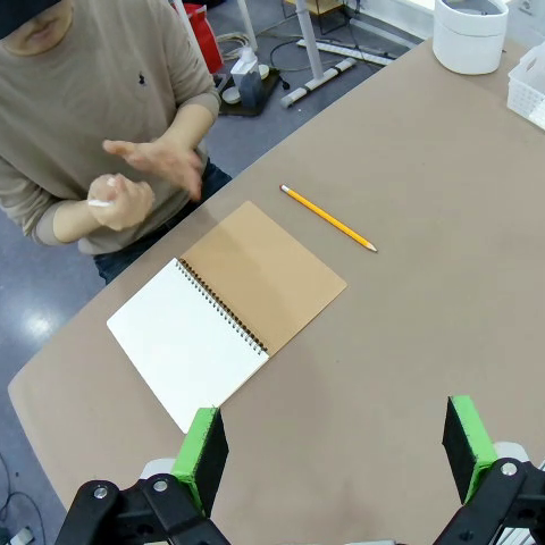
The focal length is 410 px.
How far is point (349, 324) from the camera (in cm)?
50.7
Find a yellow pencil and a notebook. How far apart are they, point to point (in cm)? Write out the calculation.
Yellow pencil: pixel (299, 198), depth ≈ 59.7 cm
Notebook: pixel (227, 303), depth ≈ 54.5 cm
Offset in the image plane ≈ 18.0 cm
Depth offset = 59.7 - 54.5 = 5.2 cm
Total distance = sqrt(offset in the image plane^2 + depth offset^2) = sqrt(18.0^2 + 5.2^2) = 18.7 cm
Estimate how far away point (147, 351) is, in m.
0.528
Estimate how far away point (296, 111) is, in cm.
197.7
